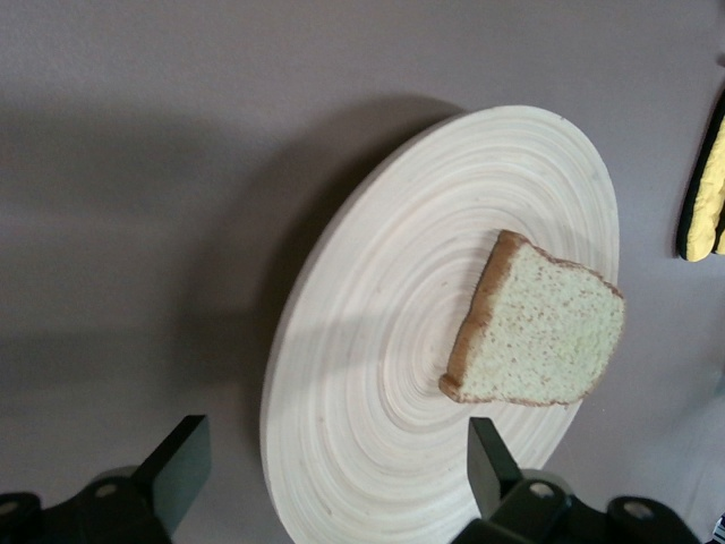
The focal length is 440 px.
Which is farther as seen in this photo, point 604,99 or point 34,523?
point 604,99

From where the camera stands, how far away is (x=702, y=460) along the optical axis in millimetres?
1022

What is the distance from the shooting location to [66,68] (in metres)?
0.149

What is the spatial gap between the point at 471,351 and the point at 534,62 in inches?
7.83

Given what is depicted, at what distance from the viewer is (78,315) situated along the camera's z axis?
170mm

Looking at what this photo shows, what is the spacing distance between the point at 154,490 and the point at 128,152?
12.1cm

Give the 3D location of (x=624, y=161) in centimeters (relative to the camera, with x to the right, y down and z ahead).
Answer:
(24.2, -10.8, 40.8)

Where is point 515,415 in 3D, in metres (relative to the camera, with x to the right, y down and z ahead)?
(0.119, 0.110, 0.347)

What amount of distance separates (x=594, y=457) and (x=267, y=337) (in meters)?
0.531

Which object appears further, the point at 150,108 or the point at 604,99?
the point at 604,99

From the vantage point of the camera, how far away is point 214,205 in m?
0.191

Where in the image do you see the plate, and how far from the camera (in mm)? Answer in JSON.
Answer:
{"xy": [385, 341], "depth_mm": 257}

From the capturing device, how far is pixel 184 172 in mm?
180

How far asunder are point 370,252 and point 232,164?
0.075 metres

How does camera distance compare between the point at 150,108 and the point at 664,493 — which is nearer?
the point at 150,108

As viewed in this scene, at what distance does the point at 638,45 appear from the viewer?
14.47 inches

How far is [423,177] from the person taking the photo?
0.702ft

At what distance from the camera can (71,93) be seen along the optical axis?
15.2 centimetres
